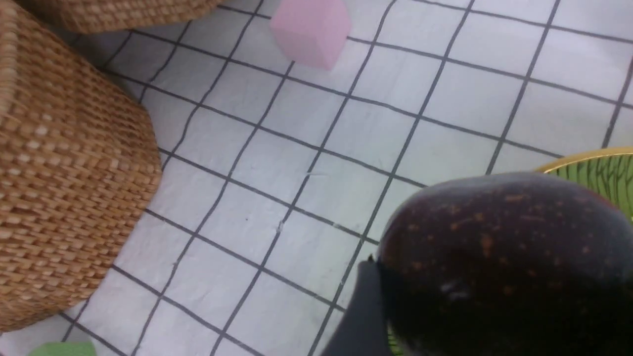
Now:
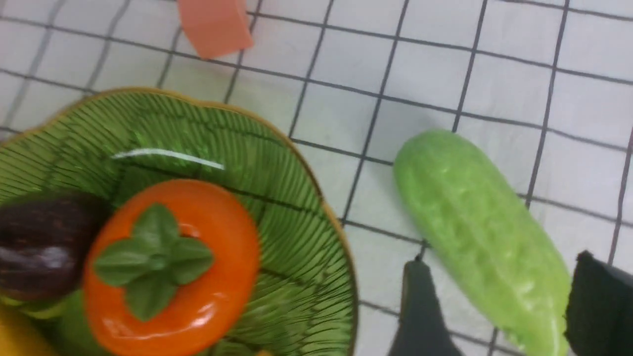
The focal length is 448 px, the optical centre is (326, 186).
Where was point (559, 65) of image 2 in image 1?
out of view
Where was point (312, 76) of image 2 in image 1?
out of view
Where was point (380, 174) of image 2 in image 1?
out of view
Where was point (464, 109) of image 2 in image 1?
out of view
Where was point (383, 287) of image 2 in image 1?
out of view
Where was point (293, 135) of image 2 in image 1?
out of view
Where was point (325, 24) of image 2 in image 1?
out of view
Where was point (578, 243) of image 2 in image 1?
out of view
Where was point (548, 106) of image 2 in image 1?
out of view
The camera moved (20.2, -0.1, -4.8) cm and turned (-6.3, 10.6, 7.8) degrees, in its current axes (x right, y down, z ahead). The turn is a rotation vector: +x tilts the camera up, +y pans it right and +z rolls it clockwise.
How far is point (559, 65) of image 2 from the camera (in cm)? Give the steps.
Match in image 1: out of view, so can't triangulate
Estimated depth ≈ 28.1 cm
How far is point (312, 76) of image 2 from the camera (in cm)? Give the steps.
Match in image 1: out of view, so can't triangulate
Estimated depth ≈ 30.2 cm
